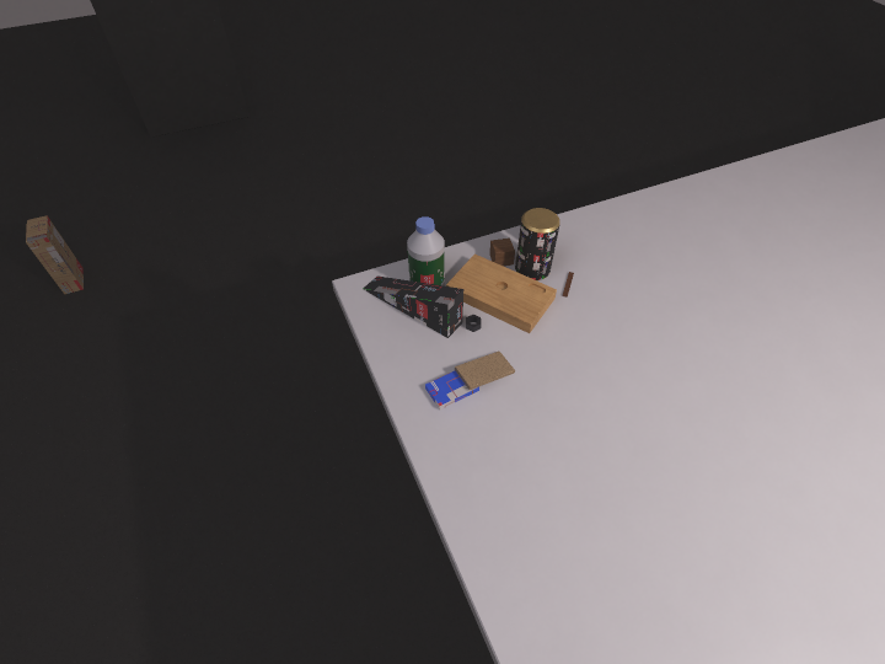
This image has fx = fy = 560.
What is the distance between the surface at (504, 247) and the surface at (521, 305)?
about 0.136 metres
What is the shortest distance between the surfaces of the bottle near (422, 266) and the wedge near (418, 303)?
about 0.009 metres
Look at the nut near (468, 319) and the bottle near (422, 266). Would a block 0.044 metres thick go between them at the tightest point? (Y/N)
Y
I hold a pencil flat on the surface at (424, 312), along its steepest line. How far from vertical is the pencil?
about 0°
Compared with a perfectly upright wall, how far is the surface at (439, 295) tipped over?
about 66°
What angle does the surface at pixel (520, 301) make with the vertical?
about 90°
